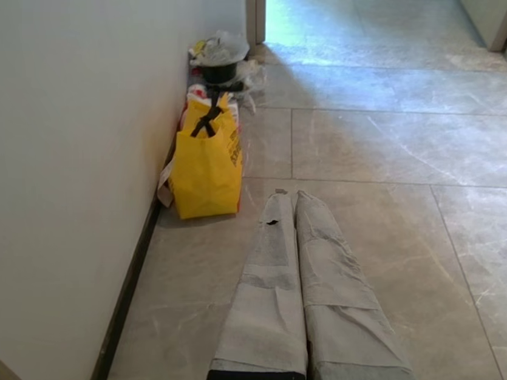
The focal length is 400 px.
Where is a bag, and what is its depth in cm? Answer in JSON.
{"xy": [204, 179], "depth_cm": 96.1}
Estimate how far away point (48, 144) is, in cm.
57.7
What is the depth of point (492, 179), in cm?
120.4
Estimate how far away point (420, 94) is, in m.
1.566
